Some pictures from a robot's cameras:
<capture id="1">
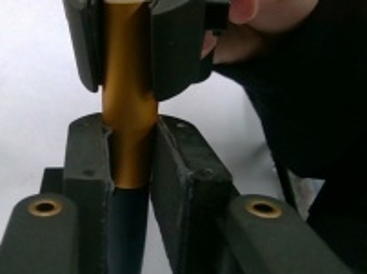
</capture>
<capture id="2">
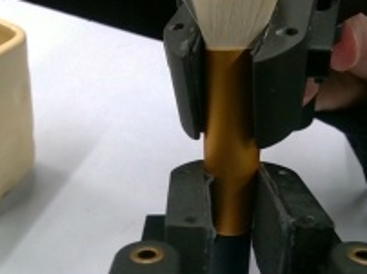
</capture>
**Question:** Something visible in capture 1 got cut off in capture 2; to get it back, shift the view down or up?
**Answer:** down

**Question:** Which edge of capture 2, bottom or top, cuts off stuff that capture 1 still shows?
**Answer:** bottom

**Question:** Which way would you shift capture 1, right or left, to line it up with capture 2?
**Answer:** right

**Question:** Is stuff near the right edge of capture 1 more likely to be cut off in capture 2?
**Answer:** yes

